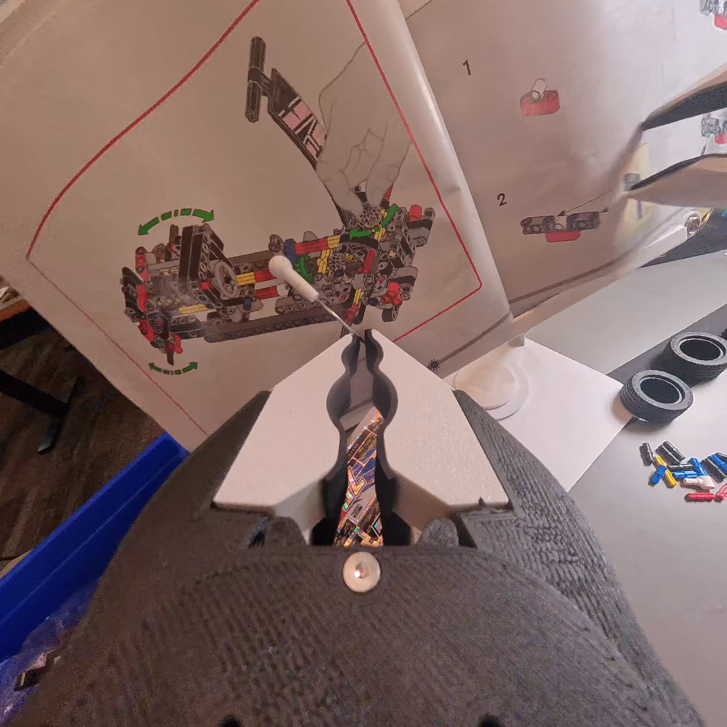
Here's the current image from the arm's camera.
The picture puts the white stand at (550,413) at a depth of 0.30 m.
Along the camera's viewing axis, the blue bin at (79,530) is 0.26 m out.
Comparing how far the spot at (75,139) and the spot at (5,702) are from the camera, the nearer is the spot at (75,139).
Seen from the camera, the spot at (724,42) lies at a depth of 0.16 m.
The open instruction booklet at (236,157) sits 0.12 m from the camera.
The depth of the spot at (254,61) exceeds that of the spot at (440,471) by 0.04 m.
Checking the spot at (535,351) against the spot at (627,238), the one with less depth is the spot at (627,238).
